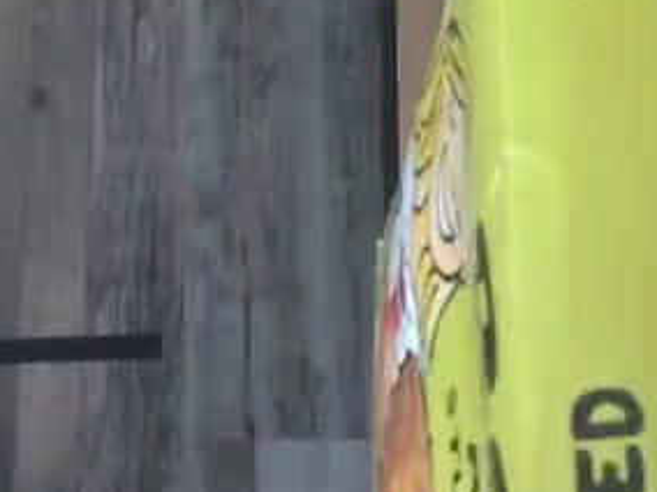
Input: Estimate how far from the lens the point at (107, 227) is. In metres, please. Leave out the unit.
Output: 1.062
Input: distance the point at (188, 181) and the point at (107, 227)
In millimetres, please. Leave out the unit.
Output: 72
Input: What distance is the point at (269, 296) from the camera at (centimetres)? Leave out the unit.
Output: 105.9
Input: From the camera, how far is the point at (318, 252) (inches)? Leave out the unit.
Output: 42.3
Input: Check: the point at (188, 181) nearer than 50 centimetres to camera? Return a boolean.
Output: false
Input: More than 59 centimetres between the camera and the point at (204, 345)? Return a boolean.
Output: true
